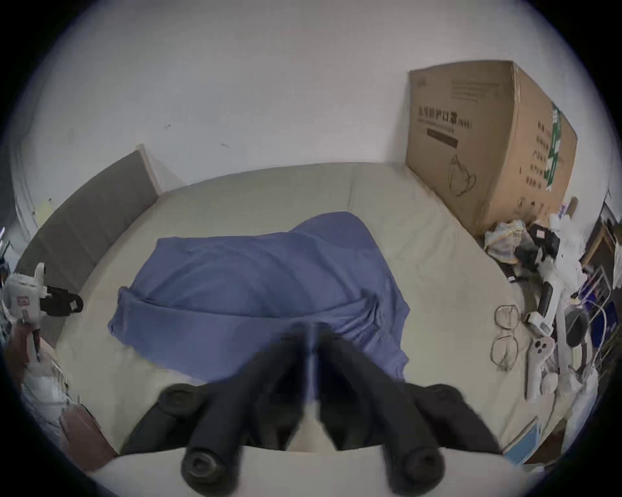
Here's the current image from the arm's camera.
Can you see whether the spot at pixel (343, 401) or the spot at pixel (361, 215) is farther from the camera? the spot at pixel (361, 215)
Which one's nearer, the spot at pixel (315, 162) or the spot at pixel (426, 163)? the spot at pixel (426, 163)
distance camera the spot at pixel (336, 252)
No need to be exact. 14 inches
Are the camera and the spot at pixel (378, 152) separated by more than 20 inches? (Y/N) Y
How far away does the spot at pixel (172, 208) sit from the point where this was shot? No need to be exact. 27 inches
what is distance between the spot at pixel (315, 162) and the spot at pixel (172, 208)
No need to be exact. 29 inches
